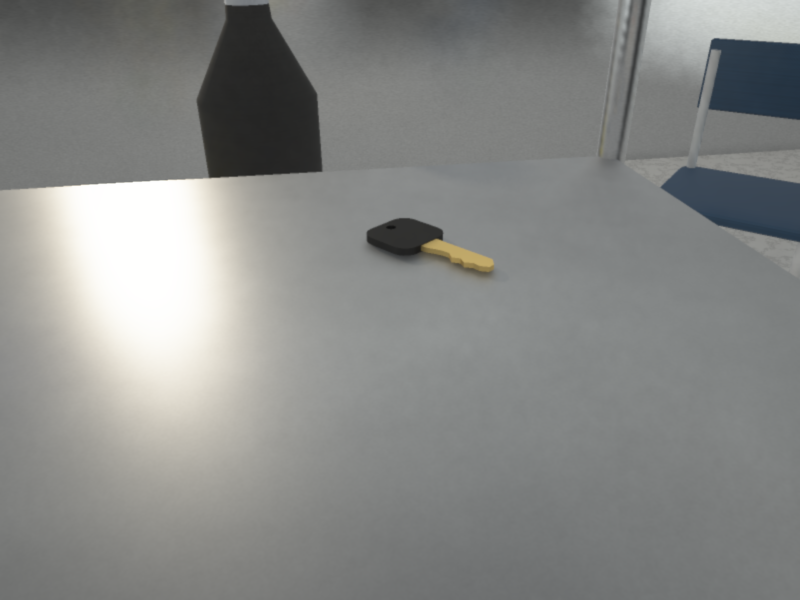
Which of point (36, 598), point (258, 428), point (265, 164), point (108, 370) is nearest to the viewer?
point (36, 598)

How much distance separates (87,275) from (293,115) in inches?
10.14

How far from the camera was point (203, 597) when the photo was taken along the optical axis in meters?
0.115

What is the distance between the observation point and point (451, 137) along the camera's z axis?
3447 millimetres

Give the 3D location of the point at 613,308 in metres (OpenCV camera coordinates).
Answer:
(0.068, 0.003, 0.204)

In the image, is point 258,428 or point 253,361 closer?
point 258,428

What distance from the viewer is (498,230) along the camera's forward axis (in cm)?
25.9

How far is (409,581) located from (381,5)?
330.2cm

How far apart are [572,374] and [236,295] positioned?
11.1cm

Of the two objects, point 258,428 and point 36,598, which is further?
point 258,428

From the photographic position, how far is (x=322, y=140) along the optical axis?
10.959 feet

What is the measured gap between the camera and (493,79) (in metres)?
3.335

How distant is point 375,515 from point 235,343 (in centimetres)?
7.8

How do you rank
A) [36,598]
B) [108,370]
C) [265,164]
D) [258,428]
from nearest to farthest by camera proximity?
[36,598] → [258,428] → [108,370] → [265,164]

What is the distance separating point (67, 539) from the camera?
127 millimetres

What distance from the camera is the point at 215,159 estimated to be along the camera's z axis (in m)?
0.465

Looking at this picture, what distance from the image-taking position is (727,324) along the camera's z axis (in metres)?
0.195

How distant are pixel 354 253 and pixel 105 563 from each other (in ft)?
0.468

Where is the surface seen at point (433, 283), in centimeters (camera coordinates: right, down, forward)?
(1.1, -0.6, 22.0)

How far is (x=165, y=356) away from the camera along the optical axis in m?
0.183

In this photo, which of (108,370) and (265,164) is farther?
(265,164)

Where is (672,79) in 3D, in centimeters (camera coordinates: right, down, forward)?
(148.5, -120.2, 349.5)

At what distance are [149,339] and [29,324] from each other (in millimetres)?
41
